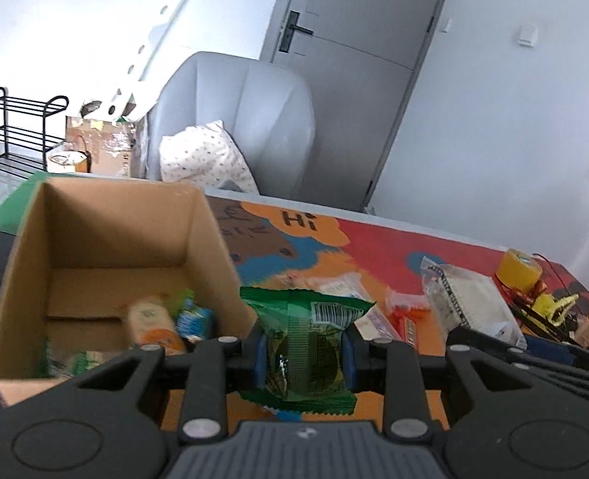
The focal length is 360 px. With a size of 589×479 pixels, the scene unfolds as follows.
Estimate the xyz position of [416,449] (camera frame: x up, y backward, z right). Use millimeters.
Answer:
(-37, -52, 21)

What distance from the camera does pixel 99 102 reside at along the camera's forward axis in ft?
4.925

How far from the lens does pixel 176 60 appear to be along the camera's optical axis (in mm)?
1588

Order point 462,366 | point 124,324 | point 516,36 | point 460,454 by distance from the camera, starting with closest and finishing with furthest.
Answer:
1. point 460,454
2. point 462,366
3. point 124,324
4. point 516,36

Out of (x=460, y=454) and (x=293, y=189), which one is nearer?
(x=460, y=454)

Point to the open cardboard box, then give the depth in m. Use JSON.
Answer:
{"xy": [208, 227], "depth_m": 0.283}

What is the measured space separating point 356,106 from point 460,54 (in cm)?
66.8

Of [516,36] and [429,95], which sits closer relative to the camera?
[516,36]

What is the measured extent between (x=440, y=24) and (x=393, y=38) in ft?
0.947

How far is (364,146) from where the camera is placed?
201.1 centimetres

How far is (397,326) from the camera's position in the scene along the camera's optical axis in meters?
0.368

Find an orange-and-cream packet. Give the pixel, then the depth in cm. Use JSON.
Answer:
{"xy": [153, 327], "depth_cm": 24.4}

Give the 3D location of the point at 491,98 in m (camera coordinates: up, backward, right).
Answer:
(0.561, -1.167, 0.775)

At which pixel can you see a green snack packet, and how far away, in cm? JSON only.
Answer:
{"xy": [308, 341], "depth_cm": 12.8}

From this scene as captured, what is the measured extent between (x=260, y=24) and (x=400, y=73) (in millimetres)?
818

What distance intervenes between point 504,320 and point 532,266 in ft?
1.448

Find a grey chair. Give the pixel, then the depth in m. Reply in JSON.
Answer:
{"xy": [244, 127], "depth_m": 1.019}

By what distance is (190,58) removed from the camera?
909 millimetres

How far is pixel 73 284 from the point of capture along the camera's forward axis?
28.9 centimetres

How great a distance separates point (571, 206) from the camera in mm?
774

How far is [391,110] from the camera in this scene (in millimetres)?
1894
